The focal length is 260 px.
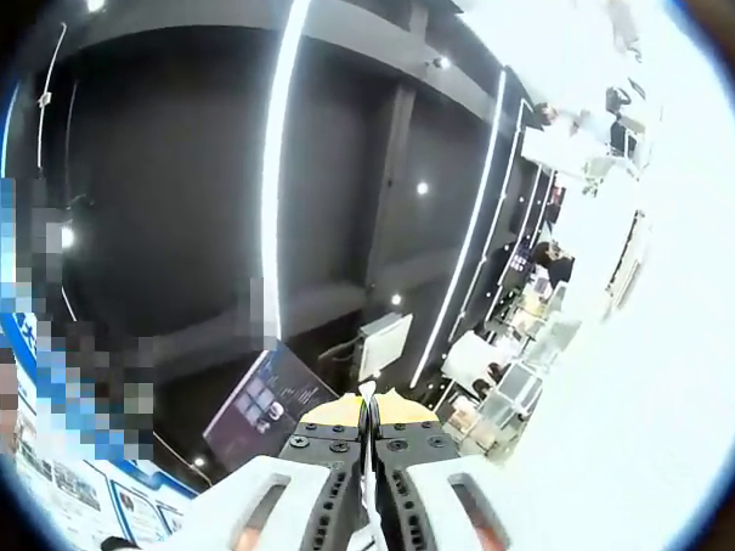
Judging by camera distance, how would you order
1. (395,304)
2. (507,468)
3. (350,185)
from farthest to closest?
(395,304), (350,185), (507,468)

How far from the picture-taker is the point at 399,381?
498.3 cm

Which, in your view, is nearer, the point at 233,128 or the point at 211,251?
the point at 233,128

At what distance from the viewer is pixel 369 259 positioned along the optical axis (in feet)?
10.054

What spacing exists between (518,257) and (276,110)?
2936 mm

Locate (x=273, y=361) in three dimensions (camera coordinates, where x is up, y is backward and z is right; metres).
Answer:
(-0.300, -0.818, -0.326)

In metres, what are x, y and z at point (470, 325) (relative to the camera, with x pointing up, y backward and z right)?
(-1.316, -6.352, 2.746)

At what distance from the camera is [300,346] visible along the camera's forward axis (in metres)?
2.958

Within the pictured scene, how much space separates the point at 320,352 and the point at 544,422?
118.08 inches

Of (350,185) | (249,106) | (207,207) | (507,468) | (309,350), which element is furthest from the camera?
(309,350)

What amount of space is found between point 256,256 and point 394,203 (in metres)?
1.636

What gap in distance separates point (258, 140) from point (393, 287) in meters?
2.550

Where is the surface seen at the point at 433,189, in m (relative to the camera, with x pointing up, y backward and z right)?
(1.155, -3.217, 0.874)

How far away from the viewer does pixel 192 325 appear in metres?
2.019

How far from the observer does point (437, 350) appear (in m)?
5.700

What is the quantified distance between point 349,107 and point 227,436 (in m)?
2.542

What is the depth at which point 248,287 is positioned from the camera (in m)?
2.309

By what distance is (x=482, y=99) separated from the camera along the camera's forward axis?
2.922 m

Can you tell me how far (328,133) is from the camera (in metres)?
2.026

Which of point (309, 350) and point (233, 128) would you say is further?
point (309, 350)

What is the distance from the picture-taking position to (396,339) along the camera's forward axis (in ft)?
11.986

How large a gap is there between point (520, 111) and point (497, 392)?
5.085m

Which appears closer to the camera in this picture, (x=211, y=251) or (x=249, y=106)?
(x=249, y=106)
